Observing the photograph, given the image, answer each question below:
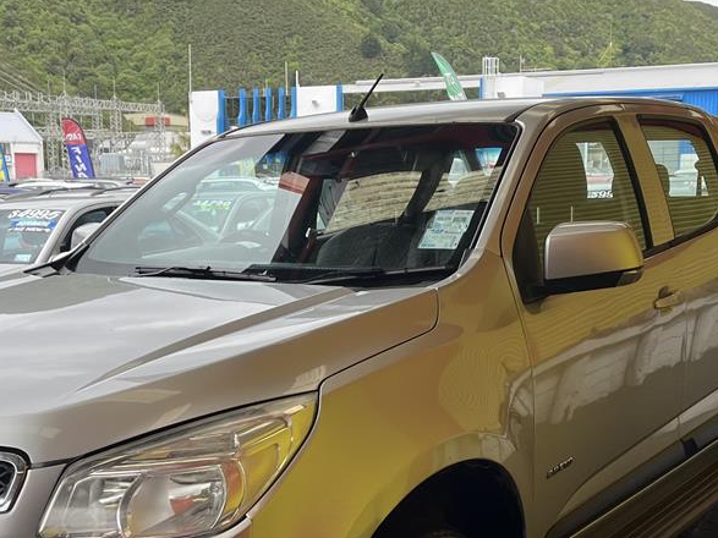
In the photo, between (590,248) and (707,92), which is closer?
(590,248)

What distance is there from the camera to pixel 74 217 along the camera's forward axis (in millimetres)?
9131

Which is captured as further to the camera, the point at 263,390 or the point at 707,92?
the point at 707,92

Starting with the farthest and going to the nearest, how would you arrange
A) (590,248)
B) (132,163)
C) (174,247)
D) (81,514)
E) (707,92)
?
(132,163), (707,92), (174,247), (590,248), (81,514)

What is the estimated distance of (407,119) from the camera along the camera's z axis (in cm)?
386

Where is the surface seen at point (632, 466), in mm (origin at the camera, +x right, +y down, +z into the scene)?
(901, 650, 3775)

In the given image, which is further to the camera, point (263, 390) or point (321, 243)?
point (321, 243)

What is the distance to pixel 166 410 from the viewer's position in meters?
2.34

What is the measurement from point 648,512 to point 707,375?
2.22 feet

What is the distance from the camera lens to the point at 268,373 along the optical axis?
246 centimetres

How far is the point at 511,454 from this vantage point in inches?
118

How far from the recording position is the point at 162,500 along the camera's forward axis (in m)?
2.29

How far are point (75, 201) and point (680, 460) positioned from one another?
646 centimetres

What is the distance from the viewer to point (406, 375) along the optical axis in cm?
270

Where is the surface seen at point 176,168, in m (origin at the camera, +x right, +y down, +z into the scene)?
(-0.67, -0.36, 4.28)

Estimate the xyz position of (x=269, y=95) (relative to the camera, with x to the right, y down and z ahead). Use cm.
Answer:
(-450, -859, 5914)

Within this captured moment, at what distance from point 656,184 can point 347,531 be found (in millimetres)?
2235

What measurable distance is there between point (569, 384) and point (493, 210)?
54cm

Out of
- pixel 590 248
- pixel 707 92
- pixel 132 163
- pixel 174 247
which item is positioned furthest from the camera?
pixel 132 163

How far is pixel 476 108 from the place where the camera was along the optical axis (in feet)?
12.8

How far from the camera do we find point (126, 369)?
8.17 ft

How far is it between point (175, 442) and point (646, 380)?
1.98 m

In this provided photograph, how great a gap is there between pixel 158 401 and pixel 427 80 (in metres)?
49.6
